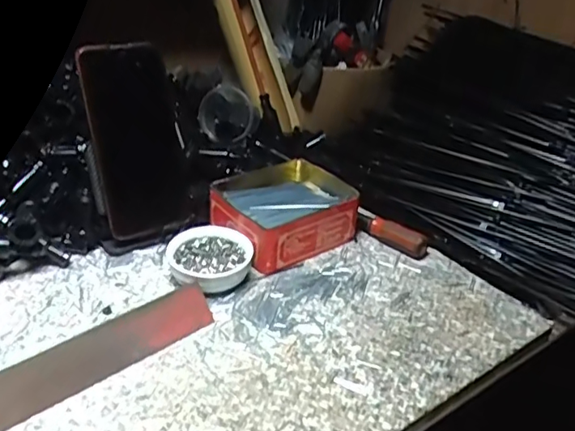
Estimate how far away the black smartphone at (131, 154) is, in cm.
49.9
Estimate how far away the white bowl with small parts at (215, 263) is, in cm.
48.4
